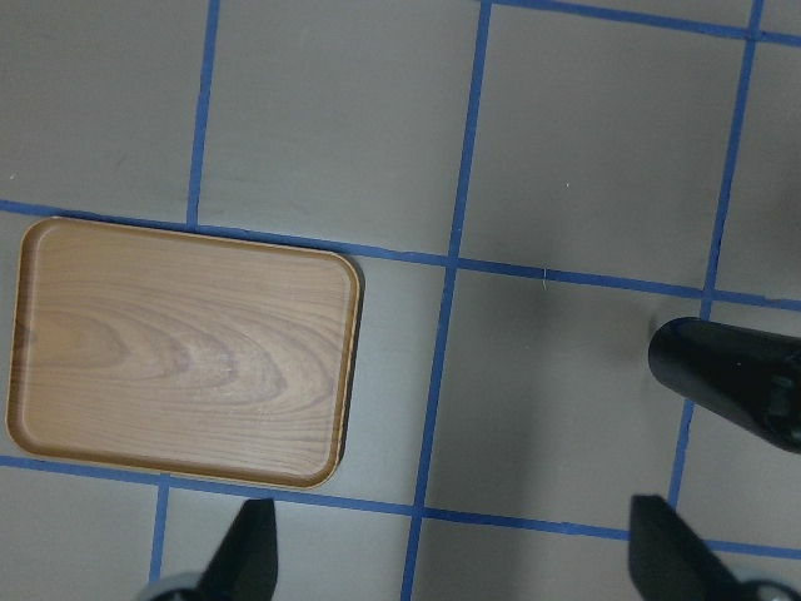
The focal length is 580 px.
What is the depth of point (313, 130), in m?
0.53
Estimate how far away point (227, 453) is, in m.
0.55
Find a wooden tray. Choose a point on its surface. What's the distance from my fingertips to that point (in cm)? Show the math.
Where the fingertips would meet: pixel (448, 510), depth ≈ 16.0 cm
Wooden tray: pixel (188, 353), depth ≈ 53.8 cm
Forward = object depth − fingertip depth = 53.8 − 16.0 = 37.8 cm
Right of the fingertips ≈ -21.4 cm
Down from the fingertips ≈ -0.8 cm
Straight-line distance = √(forward² + right² + down²) = √(37.8² + (-21.4)² + (-0.8)²) = 43.4 cm
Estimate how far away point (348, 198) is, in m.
0.53
